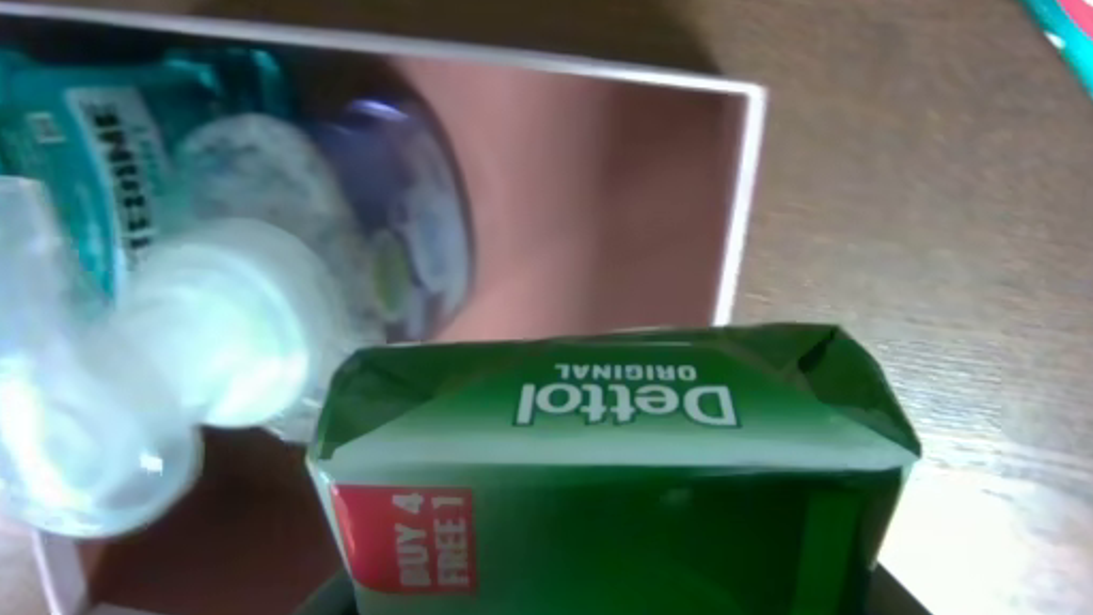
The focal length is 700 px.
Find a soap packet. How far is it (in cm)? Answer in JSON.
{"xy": [607, 498], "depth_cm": 6.2}
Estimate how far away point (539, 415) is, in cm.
6.5
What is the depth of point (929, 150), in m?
0.232
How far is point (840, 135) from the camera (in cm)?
23.3
